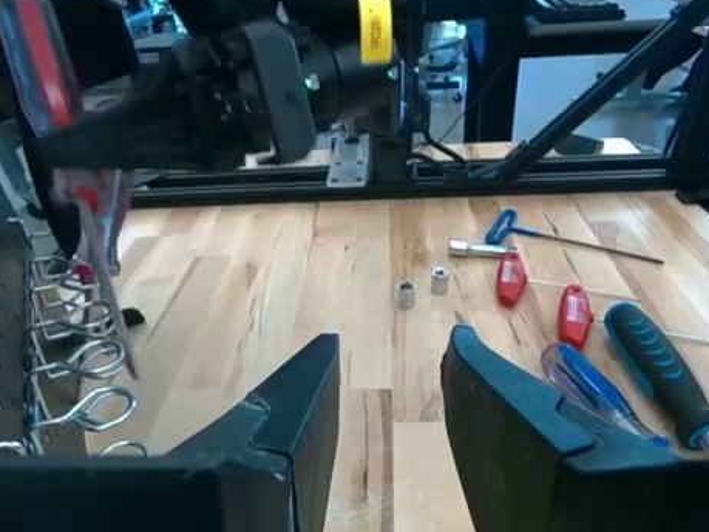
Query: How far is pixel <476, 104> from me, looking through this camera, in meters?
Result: 1.135 m.
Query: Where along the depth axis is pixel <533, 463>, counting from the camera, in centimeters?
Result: 6.6 cm.
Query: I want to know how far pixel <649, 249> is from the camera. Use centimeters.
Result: 51.5 cm.
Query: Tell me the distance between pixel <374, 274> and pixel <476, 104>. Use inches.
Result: 30.4 in.
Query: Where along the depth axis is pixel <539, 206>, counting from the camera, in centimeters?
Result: 60.5 cm.
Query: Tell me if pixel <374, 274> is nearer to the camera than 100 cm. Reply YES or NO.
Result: YES.
